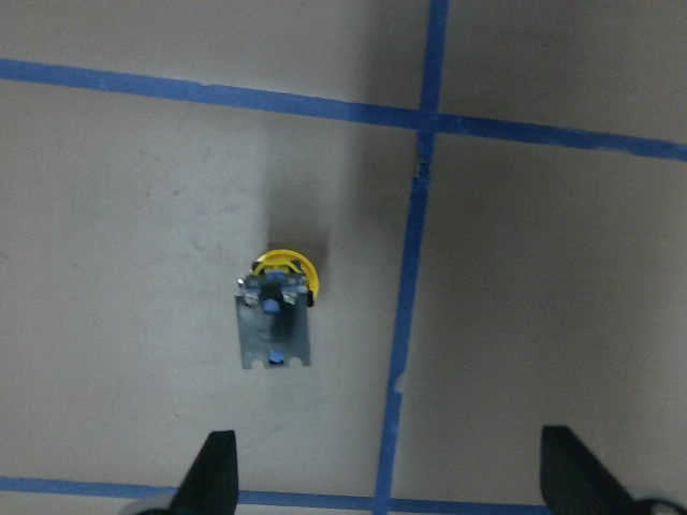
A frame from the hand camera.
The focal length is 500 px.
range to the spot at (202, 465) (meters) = 0.124
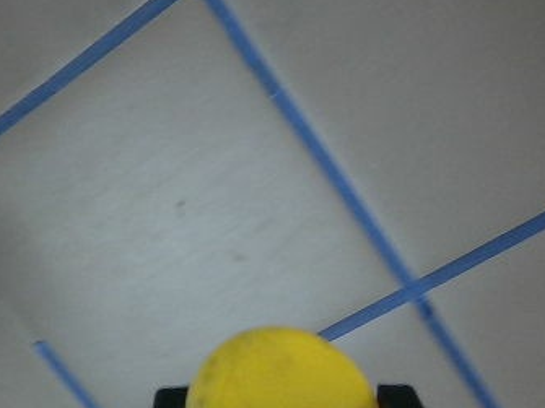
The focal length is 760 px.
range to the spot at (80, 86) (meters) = 0.438
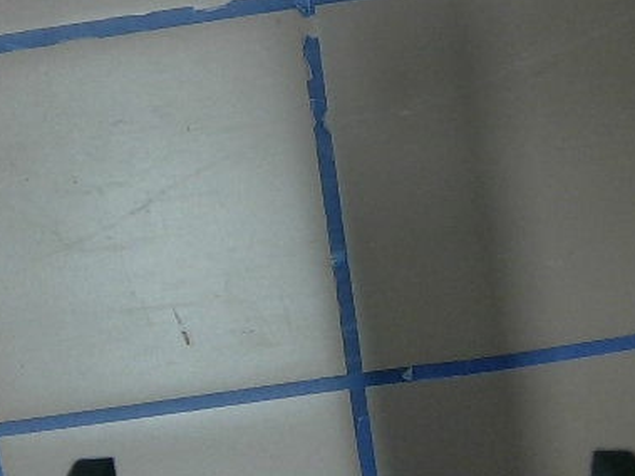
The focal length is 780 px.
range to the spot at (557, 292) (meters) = 0.493
